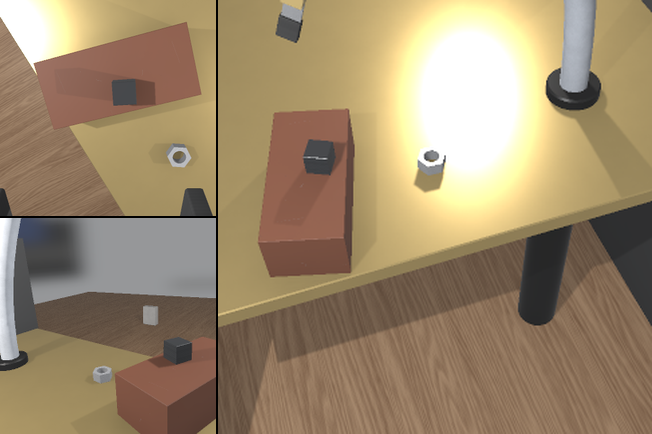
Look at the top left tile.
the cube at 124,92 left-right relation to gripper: right
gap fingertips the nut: 38.0 cm
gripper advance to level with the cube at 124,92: 23.1 cm
